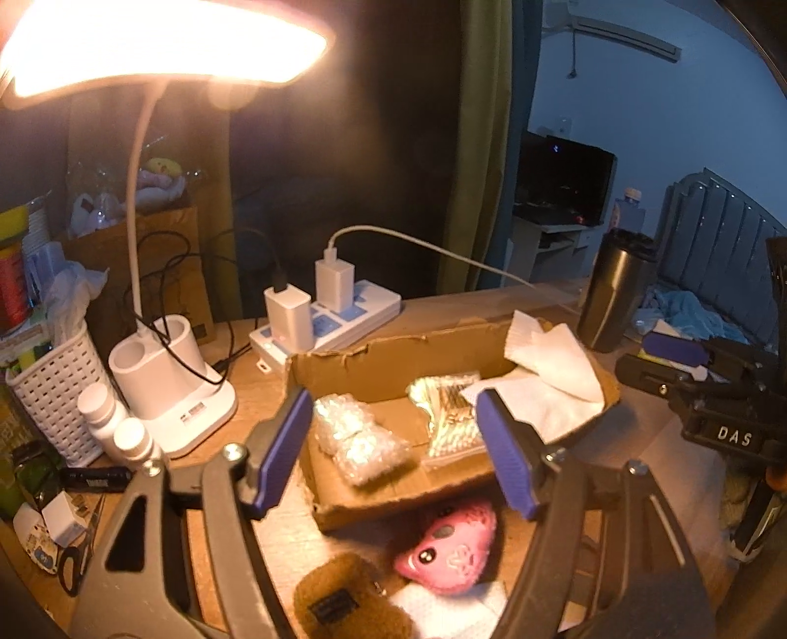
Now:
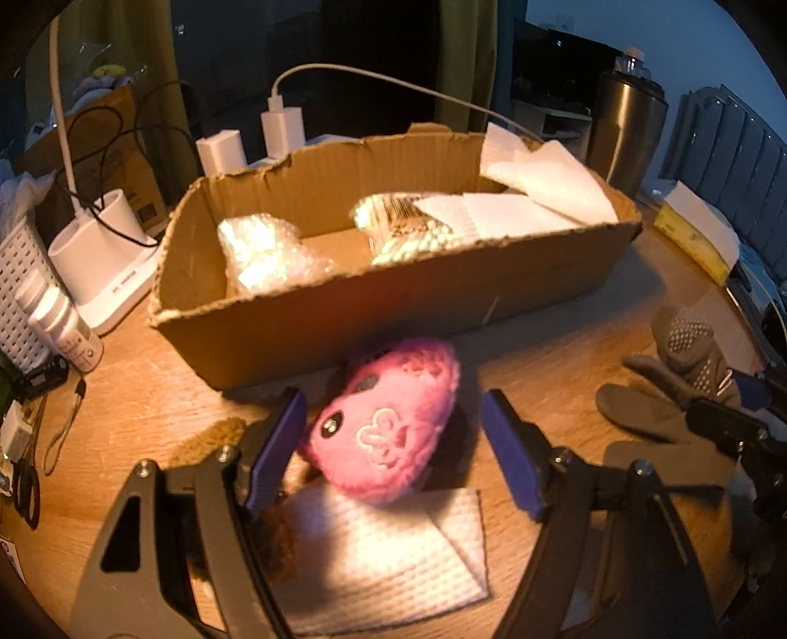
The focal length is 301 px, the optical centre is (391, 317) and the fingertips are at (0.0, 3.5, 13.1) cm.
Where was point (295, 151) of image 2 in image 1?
[372, 341]
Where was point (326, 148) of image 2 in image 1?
[396, 341]
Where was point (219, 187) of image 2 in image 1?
[305, 364]
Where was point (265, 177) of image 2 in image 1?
[345, 360]
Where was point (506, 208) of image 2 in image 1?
[525, 392]
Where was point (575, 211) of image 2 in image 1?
[574, 390]
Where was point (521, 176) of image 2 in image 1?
[537, 362]
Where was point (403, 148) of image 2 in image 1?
[451, 339]
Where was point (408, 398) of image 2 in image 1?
[472, 538]
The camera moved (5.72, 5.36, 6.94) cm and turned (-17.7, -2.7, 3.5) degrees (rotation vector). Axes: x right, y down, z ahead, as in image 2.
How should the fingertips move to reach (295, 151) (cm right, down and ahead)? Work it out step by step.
Same point in image 1: (372, 341)
Lens distortion: too large to triangulate
Depth by eye ~ 16.6 cm
Right of the camera ~ -6.2 cm
Down from the camera ~ -10.7 cm
Offset = (right, down, depth) - fingertips = (-6.2, -10.7, 16.6) - (0.0, 3.5, 13.1) = (-6.2, -14.2, 3.5) cm
Between the fingers? no
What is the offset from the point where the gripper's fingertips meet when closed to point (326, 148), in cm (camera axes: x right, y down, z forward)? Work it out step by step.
Same point in image 1: (396, 341)
Lens distortion: too large to triangulate
Depth by eye ~ 17.1 cm
Right of the camera ~ -4.2 cm
Down from the camera ~ -11.0 cm
Offset = (right, down, depth) - fingertips = (-4.2, -11.0, 17.1) - (0.0, 3.5, 13.1) = (-4.2, -14.5, 4.0) cm
Between the fingers? no
